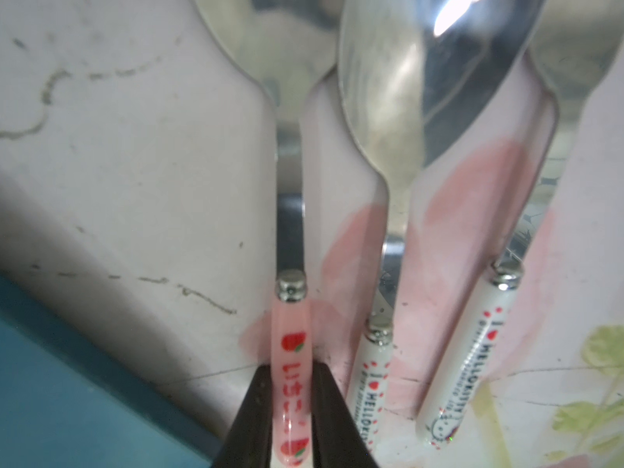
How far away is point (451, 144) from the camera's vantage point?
67 millimetres

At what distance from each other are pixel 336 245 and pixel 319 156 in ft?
0.08

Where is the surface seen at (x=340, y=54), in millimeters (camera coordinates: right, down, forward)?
(6, -35, 55)

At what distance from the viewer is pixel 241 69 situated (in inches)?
2.09

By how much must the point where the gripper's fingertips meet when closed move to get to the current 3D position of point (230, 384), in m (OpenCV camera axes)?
(-0.022, 0.003, 0.000)

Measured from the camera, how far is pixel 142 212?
0.06m

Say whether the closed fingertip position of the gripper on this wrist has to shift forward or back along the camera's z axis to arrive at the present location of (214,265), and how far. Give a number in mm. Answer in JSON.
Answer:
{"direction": "back", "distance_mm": 23}

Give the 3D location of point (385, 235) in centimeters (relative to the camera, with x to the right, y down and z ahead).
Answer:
(2.1, 0.0, 7.7)

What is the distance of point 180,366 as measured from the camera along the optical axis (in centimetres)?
8.8

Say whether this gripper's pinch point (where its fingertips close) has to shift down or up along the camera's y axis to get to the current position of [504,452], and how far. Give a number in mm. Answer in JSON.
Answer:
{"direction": "down", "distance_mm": 63}

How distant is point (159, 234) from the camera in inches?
2.58

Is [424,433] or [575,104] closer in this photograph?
[575,104]

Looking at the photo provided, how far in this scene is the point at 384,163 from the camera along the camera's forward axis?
67 mm

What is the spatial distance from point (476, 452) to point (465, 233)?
0.14 metres

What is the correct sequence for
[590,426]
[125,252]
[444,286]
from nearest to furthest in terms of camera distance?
[125,252] → [444,286] → [590,426]

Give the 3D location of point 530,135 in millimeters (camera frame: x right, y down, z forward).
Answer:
(55, -23, 72)

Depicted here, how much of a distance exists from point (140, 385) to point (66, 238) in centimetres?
4.7

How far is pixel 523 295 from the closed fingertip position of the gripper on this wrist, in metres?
0.09

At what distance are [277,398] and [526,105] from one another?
0.10 metres

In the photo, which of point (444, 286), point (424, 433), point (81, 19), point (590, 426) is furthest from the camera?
point (590, 426)

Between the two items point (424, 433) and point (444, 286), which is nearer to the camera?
point (444, 286)

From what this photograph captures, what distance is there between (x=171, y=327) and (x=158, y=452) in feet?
0.20

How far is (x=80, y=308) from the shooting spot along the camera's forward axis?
0.232 ft

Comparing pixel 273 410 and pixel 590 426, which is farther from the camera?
pixel 590 426

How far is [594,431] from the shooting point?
0.518ft

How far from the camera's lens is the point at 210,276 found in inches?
2.90

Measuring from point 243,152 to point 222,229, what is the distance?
0.78 inches
